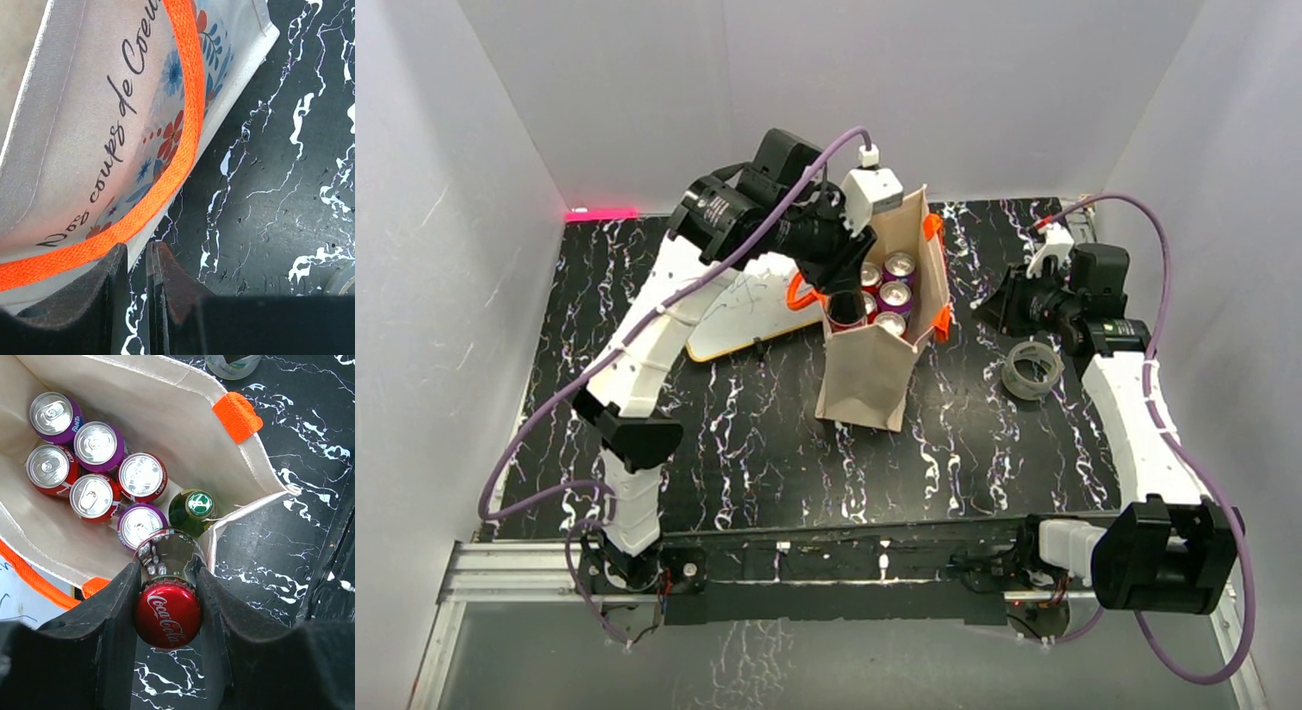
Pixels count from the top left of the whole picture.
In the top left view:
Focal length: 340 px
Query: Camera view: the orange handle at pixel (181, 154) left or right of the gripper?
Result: Right!
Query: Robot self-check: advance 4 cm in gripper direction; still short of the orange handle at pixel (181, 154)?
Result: yes
